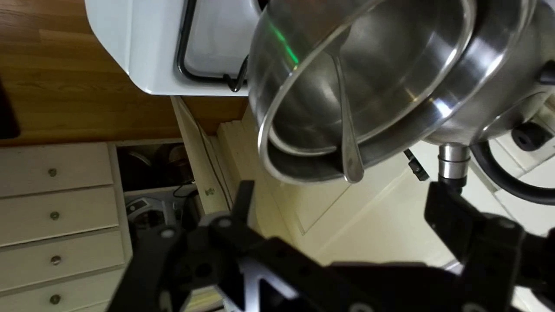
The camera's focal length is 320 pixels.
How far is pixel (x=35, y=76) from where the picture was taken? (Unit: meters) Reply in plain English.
Close to 1.3 m.

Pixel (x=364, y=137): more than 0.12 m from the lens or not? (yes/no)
Yes.

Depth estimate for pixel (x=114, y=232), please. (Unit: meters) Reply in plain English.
Depth: 1.4 m.

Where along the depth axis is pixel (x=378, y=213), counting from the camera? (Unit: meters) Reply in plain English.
Pixel (x=378, y=213) sits about 1.0 m away.

